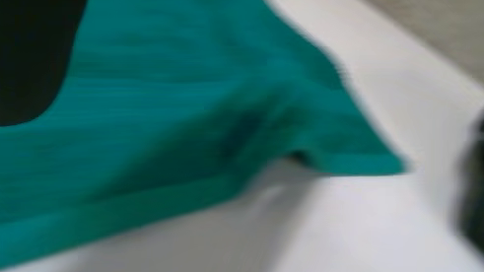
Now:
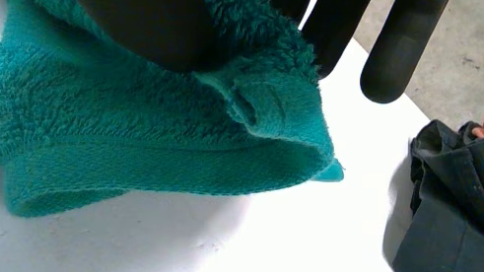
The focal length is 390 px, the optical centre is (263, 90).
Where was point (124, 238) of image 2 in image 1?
[262, 237]
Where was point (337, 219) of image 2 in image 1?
[413, 206]
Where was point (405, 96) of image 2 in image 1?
[469, 78]
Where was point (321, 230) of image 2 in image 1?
[400, 216]
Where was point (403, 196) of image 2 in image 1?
[474, 178]
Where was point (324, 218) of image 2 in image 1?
[402, 206]
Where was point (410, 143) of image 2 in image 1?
[477, 126]
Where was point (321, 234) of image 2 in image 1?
[401, 219]
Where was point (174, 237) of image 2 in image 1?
[293, 232]
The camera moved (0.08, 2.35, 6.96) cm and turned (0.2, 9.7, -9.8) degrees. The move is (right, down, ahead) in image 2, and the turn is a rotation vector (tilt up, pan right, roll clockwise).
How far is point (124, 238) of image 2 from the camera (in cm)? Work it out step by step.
Same point in image 1: (262, 237)
Lens distortion: small
Corrected for the turn = (262, 237) rotated by (-0.2, -9.7, 9.8) degrees = (170, 233)
Parallax in x = 170 − 124 = 46 px
Pixels from centre = 170 − 263 = -93 px
Depth = (focal length × move right − pixels from centre × move ahead) ÷ parallax = (390 × 0.08 − (-93) × 6.96) ÷ 46 = (31.2 − (-647.28)) ÷ 46 = 678.48 ÷ 46 = 14.7 cm
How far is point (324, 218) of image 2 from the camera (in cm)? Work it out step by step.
Same point in image 1: (402, 206)
Lens distortion: small
Corrected for the turn = (402, 206) rotated by (-0.2, -9.7, 9.8) degrees = (311, 218)
Parallax in x = 311 − 324 = -13 px
Pixels from centre = 311 − 263 = 48 px
Depth = (focal length × move right − pixels from centre × move ahead) ÷ parallax = (390 × 0.08 − 48 × 6.96) ÷ (-13) = (31.2 − 334.08) ÷ (-13) = -302.88 ÷ (-13) = 23.3 cm
